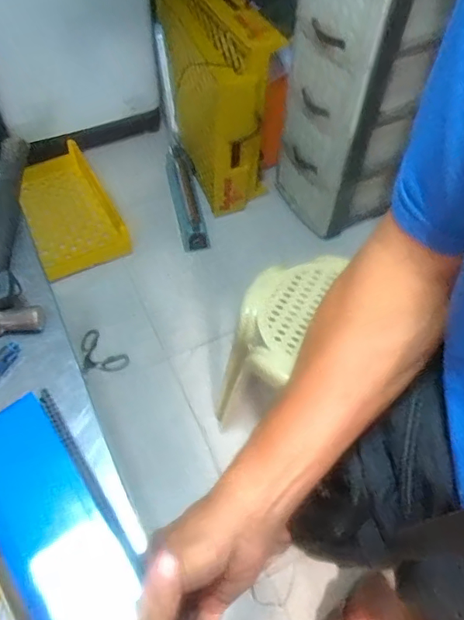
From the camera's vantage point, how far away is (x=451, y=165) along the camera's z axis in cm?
25.5

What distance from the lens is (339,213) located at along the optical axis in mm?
1537

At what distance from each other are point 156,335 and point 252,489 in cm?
110.2

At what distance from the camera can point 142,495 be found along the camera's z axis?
115.0cm

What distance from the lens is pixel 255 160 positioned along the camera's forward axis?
160.9 cm

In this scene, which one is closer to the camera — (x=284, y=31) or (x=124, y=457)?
(x=124, y=457)

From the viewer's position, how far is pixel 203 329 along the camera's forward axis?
1463 millimetres

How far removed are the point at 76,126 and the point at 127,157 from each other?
13.66 inches

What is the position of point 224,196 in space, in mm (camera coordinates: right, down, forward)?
(-24, -369, 1620)

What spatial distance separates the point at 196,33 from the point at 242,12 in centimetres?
15.4

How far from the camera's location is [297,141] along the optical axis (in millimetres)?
1566

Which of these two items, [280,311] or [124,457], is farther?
[124,457]

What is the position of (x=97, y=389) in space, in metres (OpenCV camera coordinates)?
(-0.352, 0.208, 1.292)

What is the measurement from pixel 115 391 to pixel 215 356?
0.974 feet

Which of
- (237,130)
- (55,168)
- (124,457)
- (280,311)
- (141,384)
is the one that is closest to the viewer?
(280,311)

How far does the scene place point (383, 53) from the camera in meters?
1.149

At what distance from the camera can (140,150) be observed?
1.781 meters

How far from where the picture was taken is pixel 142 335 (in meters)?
1.418

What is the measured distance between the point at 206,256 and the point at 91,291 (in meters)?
0.373

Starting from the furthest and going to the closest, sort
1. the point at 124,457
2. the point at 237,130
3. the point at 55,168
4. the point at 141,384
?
the point at 55,168
the point at 237,130
the point at 141,384
the point at 124,457

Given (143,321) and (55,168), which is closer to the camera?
(143,321)

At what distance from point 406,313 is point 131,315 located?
3.879 ft

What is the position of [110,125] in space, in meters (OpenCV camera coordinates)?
(-0.413, -0.627, 1.684)
